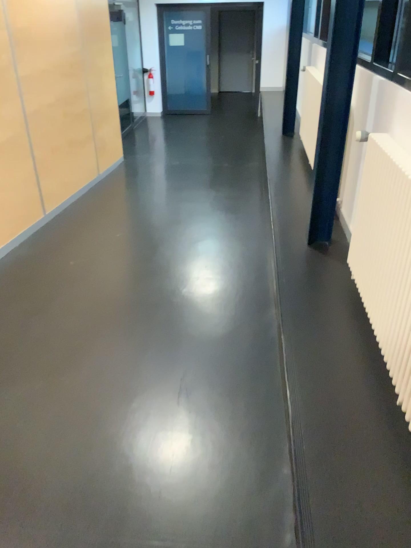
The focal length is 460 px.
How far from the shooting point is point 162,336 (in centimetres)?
249

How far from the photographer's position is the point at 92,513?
1.51 metres

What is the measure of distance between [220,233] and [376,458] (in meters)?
2.52

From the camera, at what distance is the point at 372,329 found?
2227 mm

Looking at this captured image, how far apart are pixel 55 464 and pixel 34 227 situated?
2.77 metres

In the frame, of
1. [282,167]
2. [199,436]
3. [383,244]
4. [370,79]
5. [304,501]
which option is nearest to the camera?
[304,501]

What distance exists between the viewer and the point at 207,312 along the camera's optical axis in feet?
8.91

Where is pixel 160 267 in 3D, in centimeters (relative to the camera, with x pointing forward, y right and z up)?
(331, -32, 0)

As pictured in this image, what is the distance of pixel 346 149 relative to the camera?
9.32ft

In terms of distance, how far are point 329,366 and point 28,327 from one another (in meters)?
1.65

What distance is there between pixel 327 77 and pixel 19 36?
2382mm

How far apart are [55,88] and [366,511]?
4.17 meters

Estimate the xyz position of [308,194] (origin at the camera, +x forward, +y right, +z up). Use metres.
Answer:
(3.96, 0.90, 0.64)

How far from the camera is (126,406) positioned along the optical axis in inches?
77.9

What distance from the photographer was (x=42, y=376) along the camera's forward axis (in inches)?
85.7

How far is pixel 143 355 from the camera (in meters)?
2.33

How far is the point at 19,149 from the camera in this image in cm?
359

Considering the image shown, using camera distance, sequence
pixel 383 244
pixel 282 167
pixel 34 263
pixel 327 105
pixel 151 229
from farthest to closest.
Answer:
pixel 282 167, pixel 151 229, pixel 34 263, pixel 327 105, pixel 383 244

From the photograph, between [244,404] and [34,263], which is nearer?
[244,404]

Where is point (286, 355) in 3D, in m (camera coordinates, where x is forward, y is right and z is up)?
(2.18, 0.39, -0.42)

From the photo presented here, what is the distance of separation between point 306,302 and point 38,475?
5.13ft

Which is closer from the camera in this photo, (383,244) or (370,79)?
(383,244)

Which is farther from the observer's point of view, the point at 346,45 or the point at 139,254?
the point at 139,254
